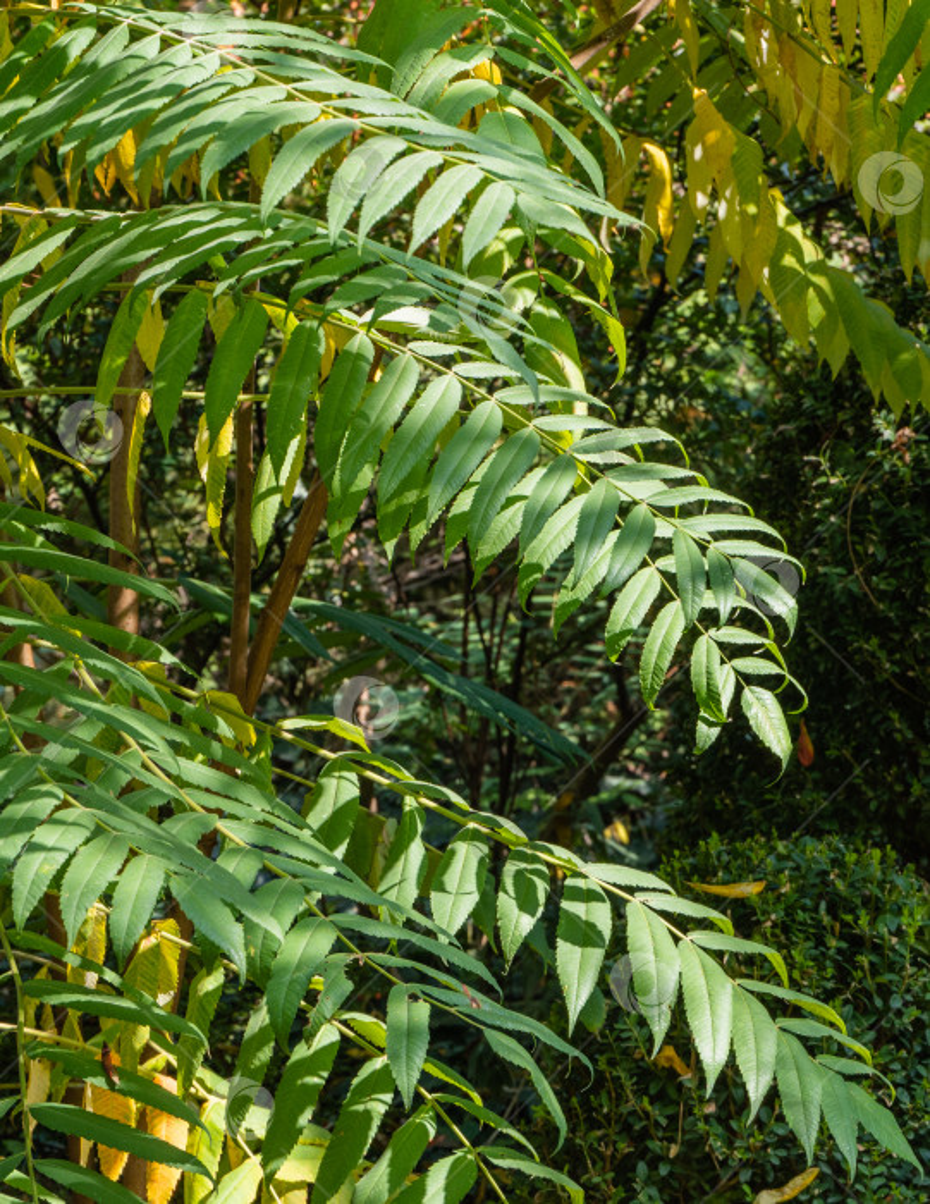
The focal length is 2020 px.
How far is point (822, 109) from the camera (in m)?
1.389
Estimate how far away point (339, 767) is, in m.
1.145
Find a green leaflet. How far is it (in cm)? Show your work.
Location: (109, 1007)
Opposite edges: (23, 984), (205, 1038)
Size in the image = sqrt((205 - 23)^2 + (1038 - 984)^2) = 190 px
Real size ≈ 8.5 cm
Depth = focal length * real size / size in the image = 2020 * 8.5 / 190 = 90.4 cm
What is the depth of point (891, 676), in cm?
187.9
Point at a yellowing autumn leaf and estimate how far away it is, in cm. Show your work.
Location: (729, 888)
Opposite edges: (688, 884), (762, 890)
Size in the image = sqrt((762 - 688)^2 + (890 - 884)^2) = 74 px
Real size ≈ 5.2 cm
Depth = focal length * real size / size in the image = 2020 * 5.2 / 74 = 141.9 cm
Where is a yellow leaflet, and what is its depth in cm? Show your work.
Location: (136, 449)
Opposite edges: (133, 527), (143, 391)
Size in the image = sqrt((143 - 133)^2 + (527 - 391)^2) = 136 px
Real size ≈ 8.1 cm
Depth = focal length * real size / size in the image = 2020 * 8.1 / 136 = 120.3 cm
